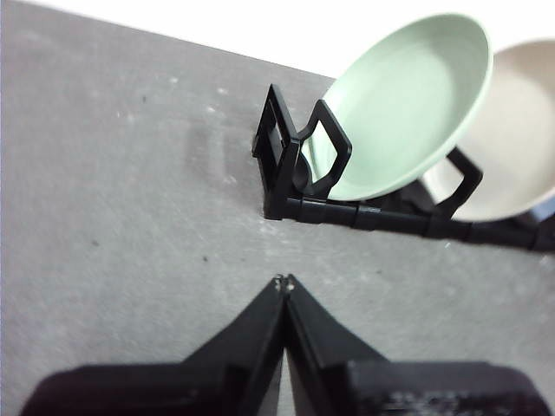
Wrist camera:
Vertical direction in the photo, the green plate at (x=405, y=101) to the rack at (x=408, y=211): down.
The direction the rack at (x=408, y=211) must move sideways to be horizontally centred in the image is left.
For the green plate at (x=405, y=101) to line up with the gripper, a person would need to move it in this view to the left.
